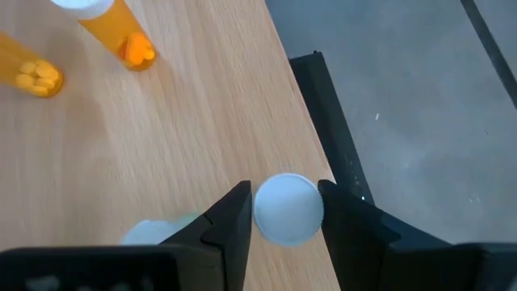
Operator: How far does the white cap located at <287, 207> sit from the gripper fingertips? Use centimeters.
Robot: 1.5
